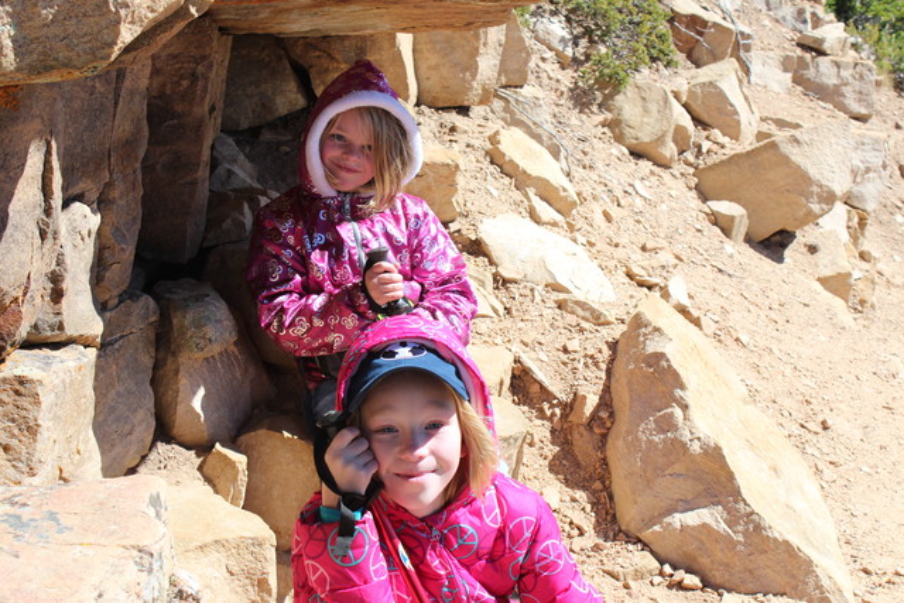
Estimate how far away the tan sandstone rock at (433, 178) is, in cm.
455.5
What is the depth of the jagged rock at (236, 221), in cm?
388.3
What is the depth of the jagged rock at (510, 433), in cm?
366.4
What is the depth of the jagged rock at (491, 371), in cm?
405.1
